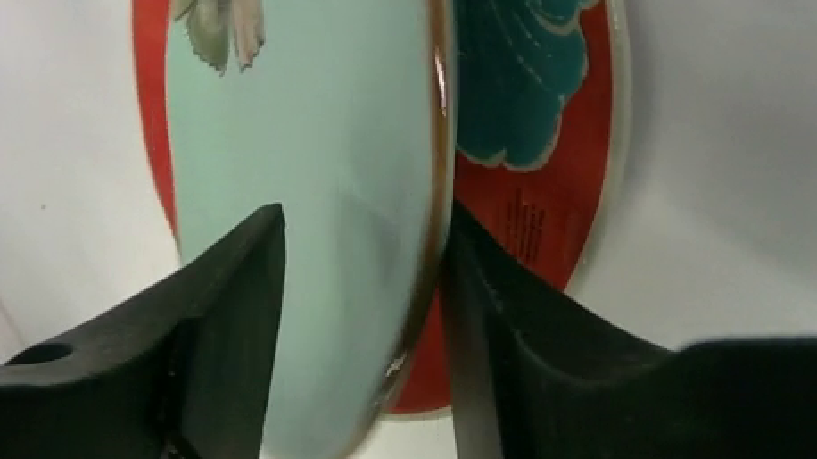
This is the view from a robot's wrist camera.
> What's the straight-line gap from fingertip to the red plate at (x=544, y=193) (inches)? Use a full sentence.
The gap from the gripper tips to the red plate at (x=544, y=193) is around 1.7 inches.
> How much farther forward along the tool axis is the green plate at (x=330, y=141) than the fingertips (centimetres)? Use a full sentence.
The along-axis distance from the fingertips to the green plate at (x=330, y=141) works out to 3.0 centimetres.
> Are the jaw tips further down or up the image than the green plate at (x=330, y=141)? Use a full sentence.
The jaw tips are further down in the image.
